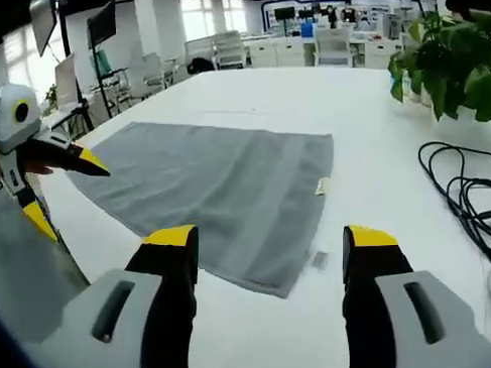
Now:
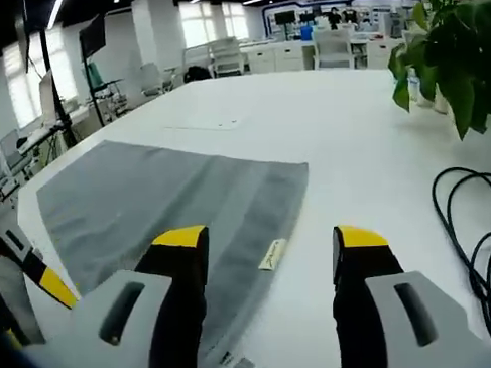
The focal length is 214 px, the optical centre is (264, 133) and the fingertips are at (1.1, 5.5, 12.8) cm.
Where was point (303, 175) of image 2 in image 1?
[329, 144]
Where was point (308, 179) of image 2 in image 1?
[333, 145]
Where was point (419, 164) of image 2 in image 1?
[409, 140]
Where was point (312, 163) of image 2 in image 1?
[334, 135]
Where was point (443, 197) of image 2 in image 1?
[425, 158]
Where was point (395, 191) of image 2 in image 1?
[392, 154]
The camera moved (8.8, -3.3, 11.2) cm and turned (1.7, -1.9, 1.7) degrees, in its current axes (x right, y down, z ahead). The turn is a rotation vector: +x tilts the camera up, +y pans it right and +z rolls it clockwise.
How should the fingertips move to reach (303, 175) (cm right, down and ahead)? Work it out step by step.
Same point in image 1: (329, 144)
Lens distortion: small
Without the rotation = (329, 144) rotated by (-1.7, 1.9, -1.7) degrees = (337, 148)
Disparity in x = 337 - 303 = 34 px
Pixels from centre = 337 - 264 = 73 px
Depth = (focal length * move right - pixels from centre * move ahead) / disparity = (214 * 8.8 - 73 * 11.2) / 34 = (1883.2 - 817.6) / 34 = 1065.6 / 34 = 31.3 cm
Right of the camera: about 5.8 cm
Down from the camera: about 6.3 cm
From the fingertips = (right, down, depth) - fingertips = (5.8, 6.3, 31.3) - (1.1, 5.5, 12.8) = (4.7, 0.8, 18.5) cm
Between the fingers? no
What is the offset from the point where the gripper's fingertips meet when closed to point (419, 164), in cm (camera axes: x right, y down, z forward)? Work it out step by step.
Same point in image 1: (409, 140)
Lens distortion: too large to triangulate
Depth by eye: about 26.3 cm
Right of the camera: about 23.9 cm
Down from the camera: about 4.8 cm
From the fingertips = (right, down, depth) - fingertips = (23.9, 4.8, 26.3) - (1.1, 5.5, 12.8) = (22.8, -0.7, 13.5) cm
Between the fingers? no
